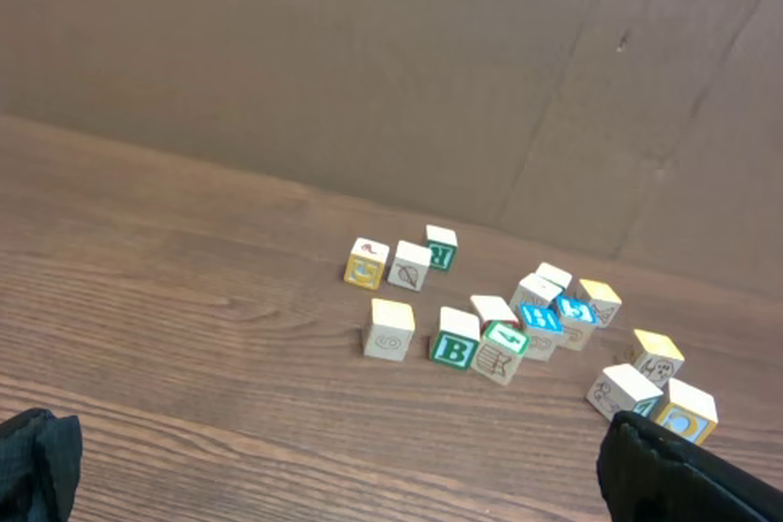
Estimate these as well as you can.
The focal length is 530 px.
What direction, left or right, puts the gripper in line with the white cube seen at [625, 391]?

Right

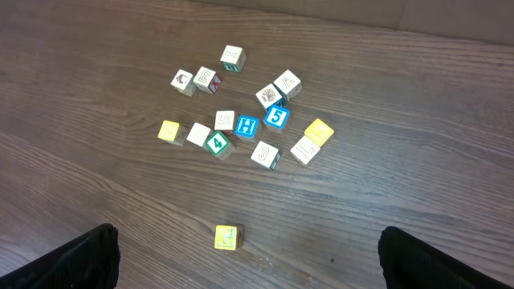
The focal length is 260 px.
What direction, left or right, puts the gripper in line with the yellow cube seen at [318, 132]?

Right

